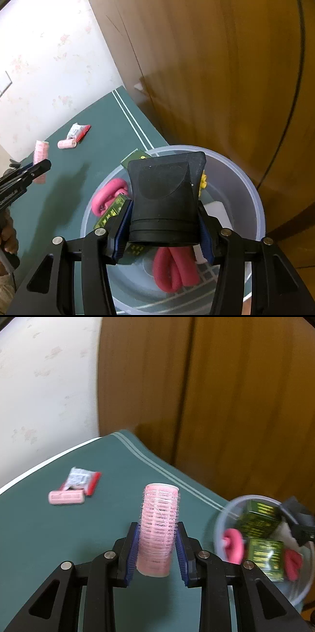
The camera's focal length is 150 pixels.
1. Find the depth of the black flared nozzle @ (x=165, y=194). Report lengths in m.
0.091 m
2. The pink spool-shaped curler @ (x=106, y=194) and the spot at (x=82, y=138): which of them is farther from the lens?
the spot at (x=82, y=138)
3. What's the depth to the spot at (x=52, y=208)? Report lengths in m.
0.254 m
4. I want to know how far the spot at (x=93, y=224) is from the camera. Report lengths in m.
0.179 m
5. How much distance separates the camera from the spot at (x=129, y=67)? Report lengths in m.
0.407 m
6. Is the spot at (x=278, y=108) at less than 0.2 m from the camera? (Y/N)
Y
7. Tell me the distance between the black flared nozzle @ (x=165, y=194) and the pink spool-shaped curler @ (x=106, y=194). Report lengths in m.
0.127 m
